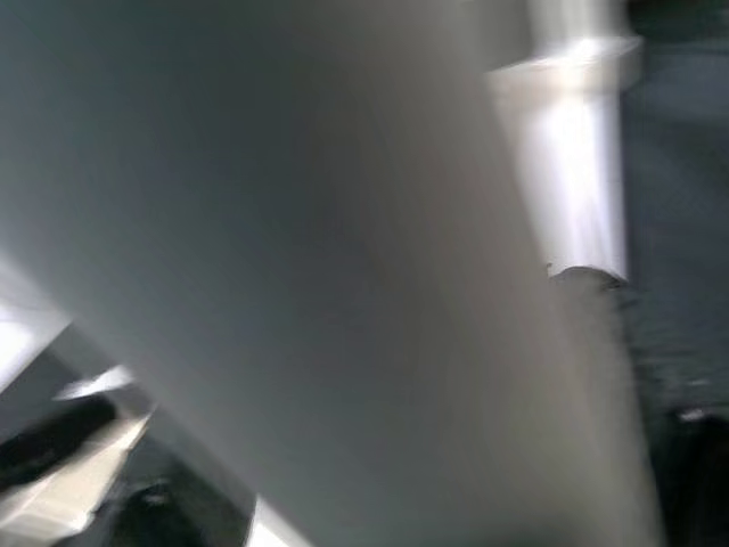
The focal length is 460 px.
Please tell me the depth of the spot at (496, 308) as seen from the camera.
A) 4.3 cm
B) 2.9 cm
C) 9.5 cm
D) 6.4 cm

A

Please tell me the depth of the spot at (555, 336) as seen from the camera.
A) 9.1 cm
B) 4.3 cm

B

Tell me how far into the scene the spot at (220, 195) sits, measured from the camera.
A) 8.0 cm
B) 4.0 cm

B

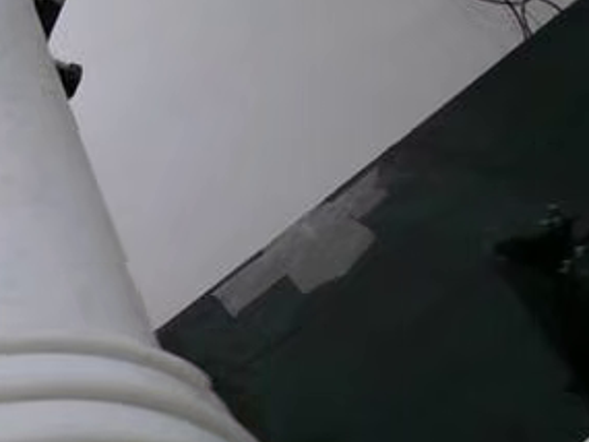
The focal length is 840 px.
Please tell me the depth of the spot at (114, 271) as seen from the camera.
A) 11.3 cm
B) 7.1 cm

A

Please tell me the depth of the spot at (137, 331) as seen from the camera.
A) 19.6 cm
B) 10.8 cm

B

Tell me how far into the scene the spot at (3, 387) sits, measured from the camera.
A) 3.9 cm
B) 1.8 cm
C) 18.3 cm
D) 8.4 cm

D

